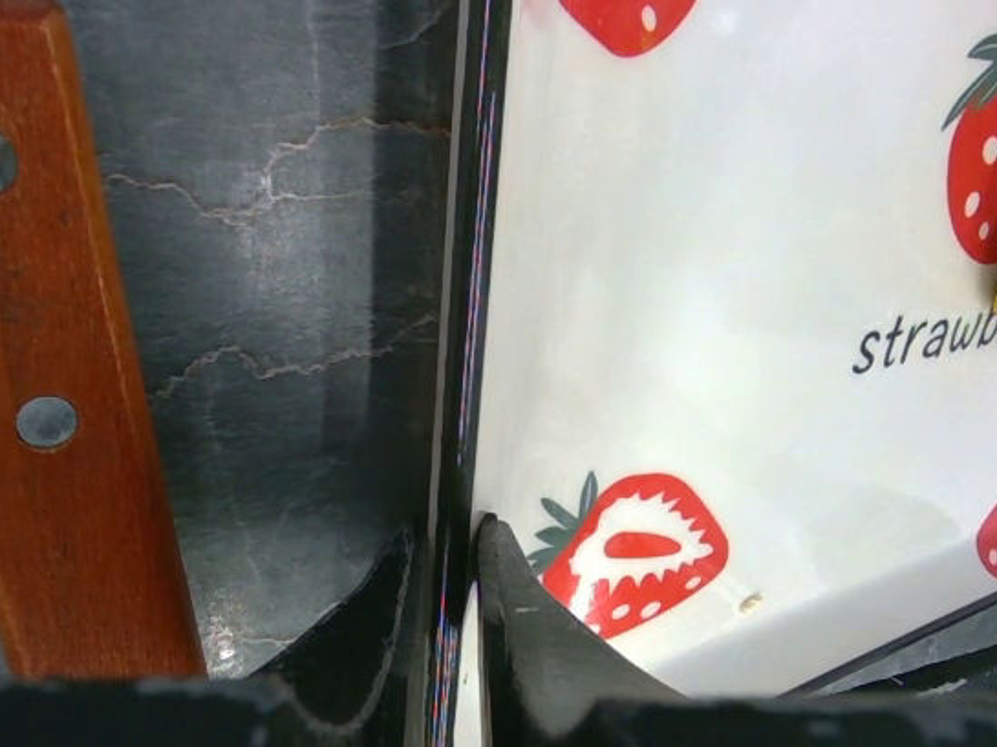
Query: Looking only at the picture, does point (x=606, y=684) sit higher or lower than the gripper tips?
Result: Lower.
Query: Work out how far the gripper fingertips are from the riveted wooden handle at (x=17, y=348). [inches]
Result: 3.2 in.
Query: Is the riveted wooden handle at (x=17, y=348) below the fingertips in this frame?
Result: No.
